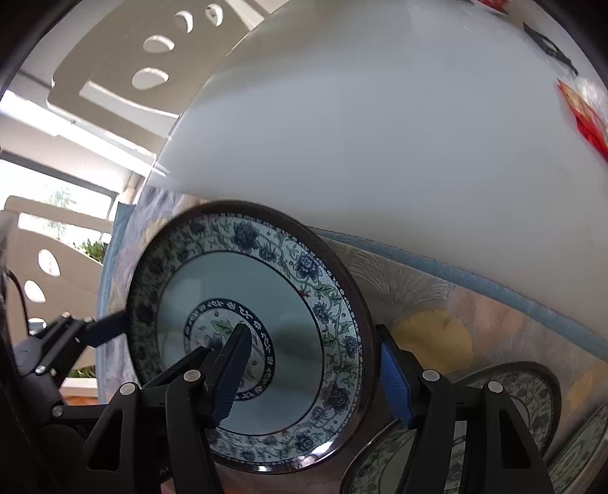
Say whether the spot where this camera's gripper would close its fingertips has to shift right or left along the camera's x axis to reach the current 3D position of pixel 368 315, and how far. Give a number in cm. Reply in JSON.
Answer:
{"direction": "right", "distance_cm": 2.7}

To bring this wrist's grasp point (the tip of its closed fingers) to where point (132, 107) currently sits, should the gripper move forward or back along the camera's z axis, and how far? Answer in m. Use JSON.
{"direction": "forward", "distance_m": 0.039}

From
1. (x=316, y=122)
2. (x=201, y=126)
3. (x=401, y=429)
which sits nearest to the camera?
(x=401, y=429)

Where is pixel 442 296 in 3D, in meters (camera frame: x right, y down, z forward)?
(0.069, 0.014, 0.103)

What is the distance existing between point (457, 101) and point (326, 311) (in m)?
0.16

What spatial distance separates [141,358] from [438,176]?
0.761 feet

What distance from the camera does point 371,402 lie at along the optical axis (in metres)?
0.10

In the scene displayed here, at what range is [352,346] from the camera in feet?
0.33

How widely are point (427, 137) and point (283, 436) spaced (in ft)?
0.64

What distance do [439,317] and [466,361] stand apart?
0.03 m

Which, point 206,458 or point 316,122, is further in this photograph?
point 316,122

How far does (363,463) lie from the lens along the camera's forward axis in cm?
10.1

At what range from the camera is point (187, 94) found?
189 millimetres

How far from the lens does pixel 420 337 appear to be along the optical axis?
0.10 m

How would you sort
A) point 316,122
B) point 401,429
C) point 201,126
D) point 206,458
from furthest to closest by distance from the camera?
point 201,126, point 316,122, point 401,429, point 206,458

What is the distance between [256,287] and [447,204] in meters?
0.11

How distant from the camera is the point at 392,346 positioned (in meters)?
0.09

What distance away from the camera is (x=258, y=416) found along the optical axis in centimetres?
11.8

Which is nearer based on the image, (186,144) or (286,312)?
(286,312)

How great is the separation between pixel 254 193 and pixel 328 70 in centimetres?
11.2

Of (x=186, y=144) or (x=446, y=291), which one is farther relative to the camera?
(x=186, y=144)

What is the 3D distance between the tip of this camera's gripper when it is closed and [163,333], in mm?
99

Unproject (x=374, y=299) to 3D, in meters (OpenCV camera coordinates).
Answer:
(0.034, 0.015, 0.111)

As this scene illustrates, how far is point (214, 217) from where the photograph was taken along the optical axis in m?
0.12

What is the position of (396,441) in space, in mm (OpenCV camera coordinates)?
(52, 98, 99)

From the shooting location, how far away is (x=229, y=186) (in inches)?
5.24

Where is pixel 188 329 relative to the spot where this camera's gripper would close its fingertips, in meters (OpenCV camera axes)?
(-0.074, 0.002, 0.002)
